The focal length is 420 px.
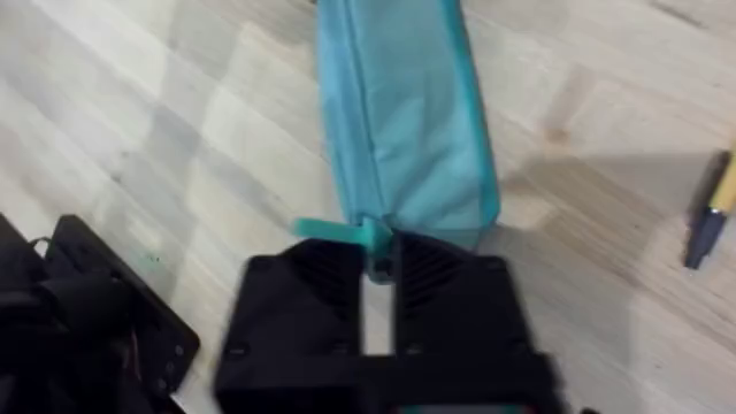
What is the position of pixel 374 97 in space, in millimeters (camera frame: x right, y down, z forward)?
(1, -51, 205)

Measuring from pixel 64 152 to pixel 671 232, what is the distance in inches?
20.53

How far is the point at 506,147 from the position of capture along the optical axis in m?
0.266

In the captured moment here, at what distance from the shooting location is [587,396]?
25.5cm

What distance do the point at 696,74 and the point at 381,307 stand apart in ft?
0.770

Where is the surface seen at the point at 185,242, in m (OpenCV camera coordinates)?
(-0.165, 0.036, 0.371)

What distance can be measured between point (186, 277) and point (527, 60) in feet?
1.060

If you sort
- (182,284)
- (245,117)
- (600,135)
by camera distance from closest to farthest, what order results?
(600,135), (245,117), (182,284)

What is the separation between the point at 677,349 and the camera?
0.236 meters

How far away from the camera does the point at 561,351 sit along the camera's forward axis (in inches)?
10.22

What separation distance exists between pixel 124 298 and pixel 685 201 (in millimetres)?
429

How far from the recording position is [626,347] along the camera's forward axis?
24.6cm

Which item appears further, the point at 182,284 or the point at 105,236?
the point at 105,236

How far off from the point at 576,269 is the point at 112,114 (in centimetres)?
41.7

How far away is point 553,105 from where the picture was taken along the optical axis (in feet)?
0.835

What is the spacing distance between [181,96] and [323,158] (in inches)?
5.95

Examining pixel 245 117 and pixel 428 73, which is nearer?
pixel 428 73

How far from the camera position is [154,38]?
1.227 ft

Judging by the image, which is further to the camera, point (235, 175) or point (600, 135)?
point (235, 175)

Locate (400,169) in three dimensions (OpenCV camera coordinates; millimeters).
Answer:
(14, -16, 210)

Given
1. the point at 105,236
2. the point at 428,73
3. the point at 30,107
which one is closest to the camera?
the point at 428,73

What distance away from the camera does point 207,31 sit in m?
0.352

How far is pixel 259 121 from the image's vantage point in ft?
1.103
